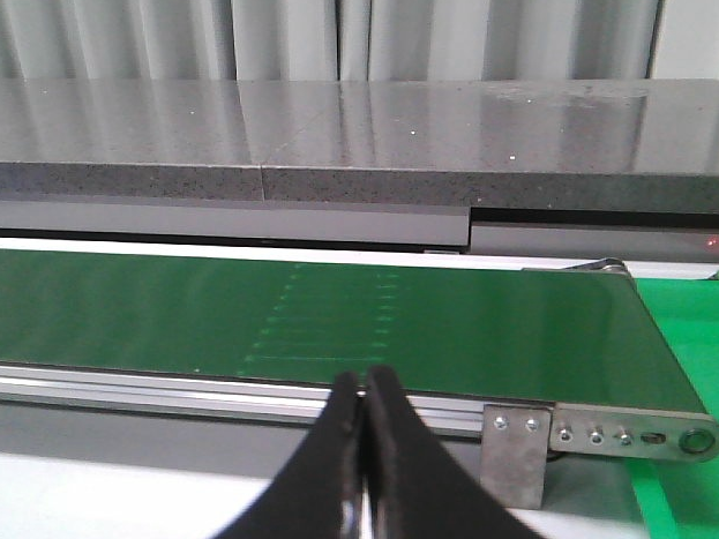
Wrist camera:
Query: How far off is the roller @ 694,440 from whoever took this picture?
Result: Around 28.5 cm
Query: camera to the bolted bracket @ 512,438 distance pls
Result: Around 30.2 cm
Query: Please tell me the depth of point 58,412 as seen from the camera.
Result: Around 40.5 cm
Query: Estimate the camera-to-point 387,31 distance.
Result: Around 114.8 cm
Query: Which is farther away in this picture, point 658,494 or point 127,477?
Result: Point 127,477
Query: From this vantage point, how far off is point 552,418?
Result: Around 29.4 cm
